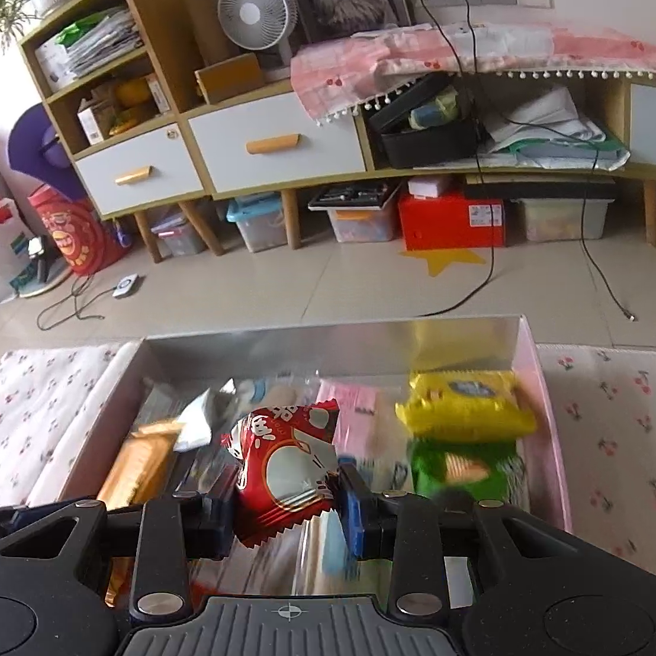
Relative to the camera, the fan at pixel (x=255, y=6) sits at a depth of 27.9 in.
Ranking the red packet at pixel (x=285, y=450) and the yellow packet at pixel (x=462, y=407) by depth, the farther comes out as the yellow packet.
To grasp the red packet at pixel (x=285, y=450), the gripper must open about 1.1 in.
